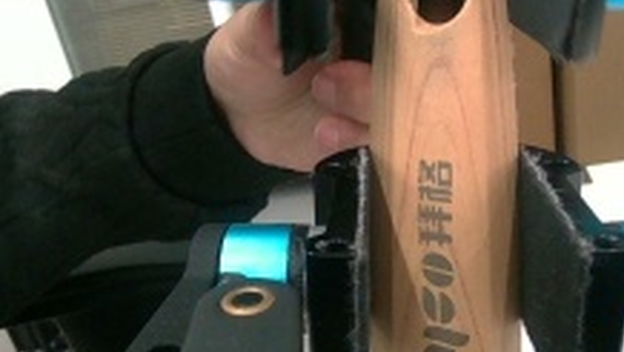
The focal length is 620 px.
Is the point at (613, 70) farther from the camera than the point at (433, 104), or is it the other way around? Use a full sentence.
Between the point at (613, 70) and the point at (433, 104), the more distant from the lens is the point at (613, 70).

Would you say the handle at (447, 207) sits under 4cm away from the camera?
no

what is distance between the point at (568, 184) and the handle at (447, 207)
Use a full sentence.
Measured point to point, the point at (568, 184) and the handle at (447, 207) are 1.8cm apart.

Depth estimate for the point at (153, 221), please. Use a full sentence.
The camera is separated from the point at (153, 221) by 34.1cm.

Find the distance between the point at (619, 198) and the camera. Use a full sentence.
The distance from the camera to the point at (619, 198) is 49.0cm.

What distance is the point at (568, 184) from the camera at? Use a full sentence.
The point at (568, 184) appears at a camera distance of 8.8cm.

